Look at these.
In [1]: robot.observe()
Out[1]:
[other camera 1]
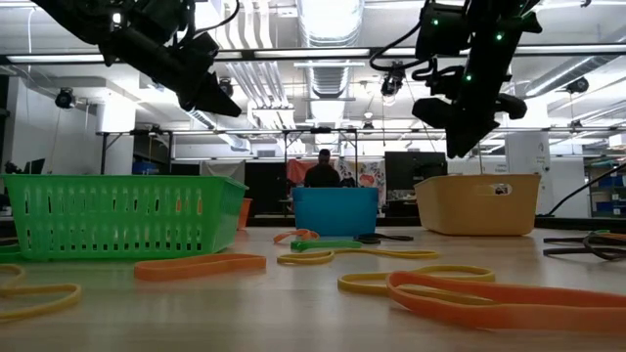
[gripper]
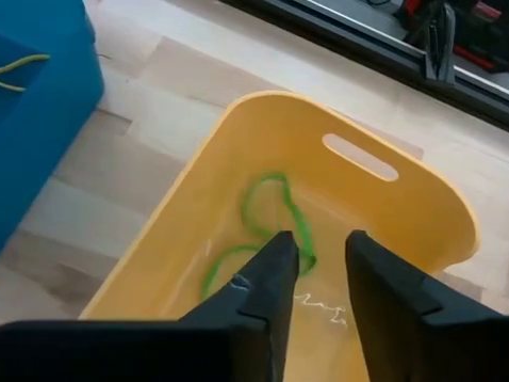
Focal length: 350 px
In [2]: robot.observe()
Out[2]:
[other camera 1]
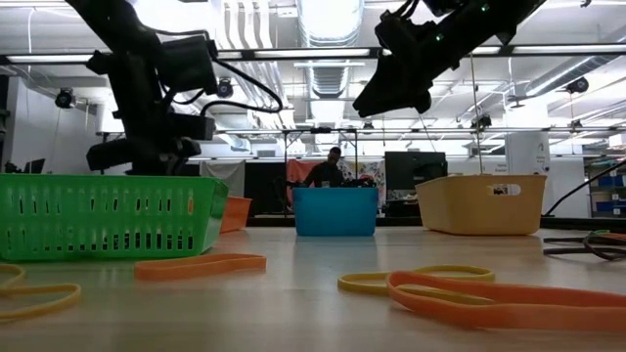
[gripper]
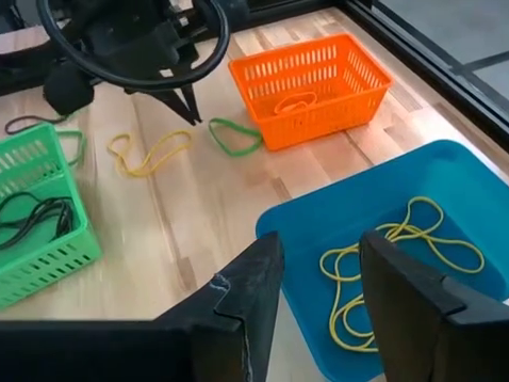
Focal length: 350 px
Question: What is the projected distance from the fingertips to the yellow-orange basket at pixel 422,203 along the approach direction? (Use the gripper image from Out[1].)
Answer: 7.9 centimetres

